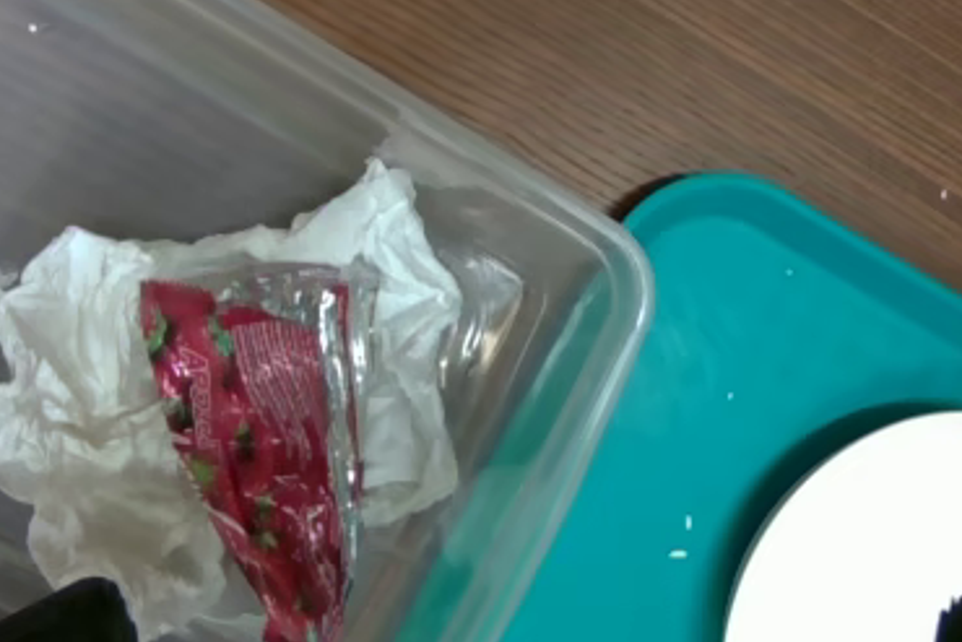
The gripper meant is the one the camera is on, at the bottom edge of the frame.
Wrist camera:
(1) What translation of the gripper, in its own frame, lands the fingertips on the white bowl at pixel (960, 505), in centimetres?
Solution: 17.0 right; 14.1 down; 20.2 forward
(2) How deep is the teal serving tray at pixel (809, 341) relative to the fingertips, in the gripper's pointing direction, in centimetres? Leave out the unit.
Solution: 22.3
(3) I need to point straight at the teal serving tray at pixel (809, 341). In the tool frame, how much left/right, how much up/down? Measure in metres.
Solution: 0.106 right; 0.077 down
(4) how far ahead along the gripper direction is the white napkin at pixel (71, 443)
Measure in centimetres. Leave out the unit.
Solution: 13.5
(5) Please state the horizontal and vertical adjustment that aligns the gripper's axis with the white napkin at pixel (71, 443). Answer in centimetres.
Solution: 13.7 left; 6.7 down
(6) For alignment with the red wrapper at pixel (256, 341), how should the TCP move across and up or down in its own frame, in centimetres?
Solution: 7.9 left; 3.5 down
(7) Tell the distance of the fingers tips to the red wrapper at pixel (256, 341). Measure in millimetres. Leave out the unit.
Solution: 164
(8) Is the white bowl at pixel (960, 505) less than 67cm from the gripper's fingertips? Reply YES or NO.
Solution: YES
